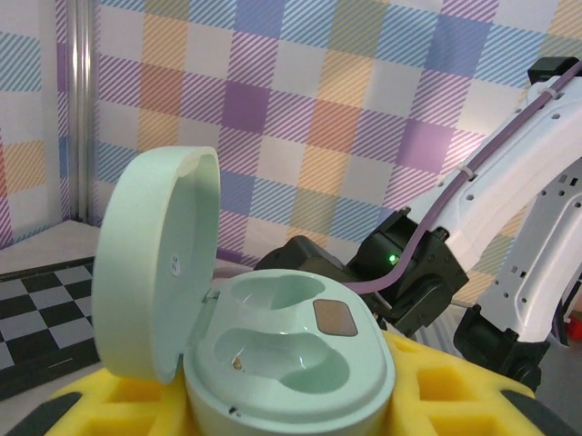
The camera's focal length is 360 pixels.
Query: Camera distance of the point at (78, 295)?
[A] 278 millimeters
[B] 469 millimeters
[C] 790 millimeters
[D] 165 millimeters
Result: B
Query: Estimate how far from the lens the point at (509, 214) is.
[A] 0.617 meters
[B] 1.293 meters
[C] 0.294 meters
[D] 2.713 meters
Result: C
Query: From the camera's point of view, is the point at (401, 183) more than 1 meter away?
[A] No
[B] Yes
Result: A
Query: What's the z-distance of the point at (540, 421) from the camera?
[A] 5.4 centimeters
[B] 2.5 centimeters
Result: A
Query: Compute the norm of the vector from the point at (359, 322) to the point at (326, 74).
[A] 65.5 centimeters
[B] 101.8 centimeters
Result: A
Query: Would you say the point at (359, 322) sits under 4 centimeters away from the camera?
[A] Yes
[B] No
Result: B
